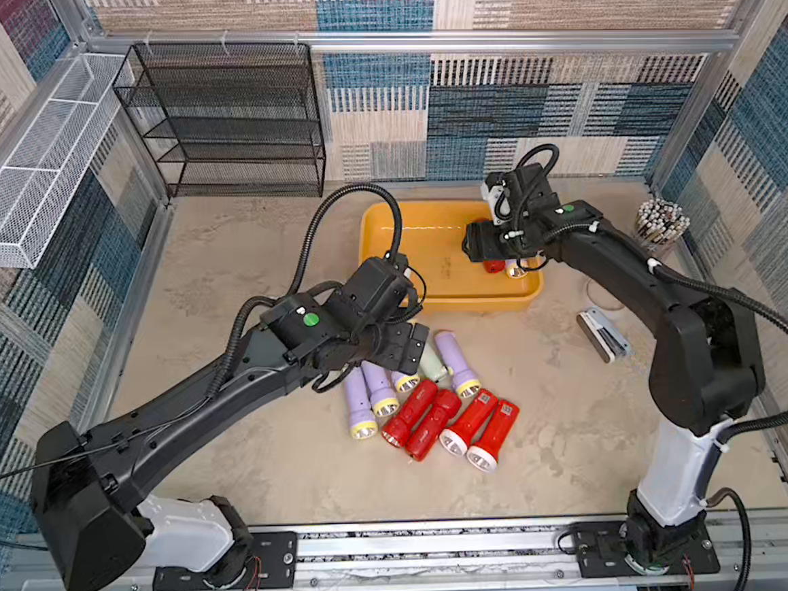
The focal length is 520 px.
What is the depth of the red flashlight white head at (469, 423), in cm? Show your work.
Opposite edges: (448, 452), (490, 394)
Actual span ≈ 11.7 cm
Span in pixels = √((490 − 448)² + (452 − 394)²) = 72 px
Distance from the camera = focal length × actual span / span in pixels = 520 × 11.7 / 72 = 84.5 cm
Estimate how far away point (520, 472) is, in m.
0.825
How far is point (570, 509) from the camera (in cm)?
80.4
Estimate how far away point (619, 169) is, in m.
1.249
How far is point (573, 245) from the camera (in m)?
0.646
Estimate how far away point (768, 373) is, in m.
0.918
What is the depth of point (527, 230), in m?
0.715
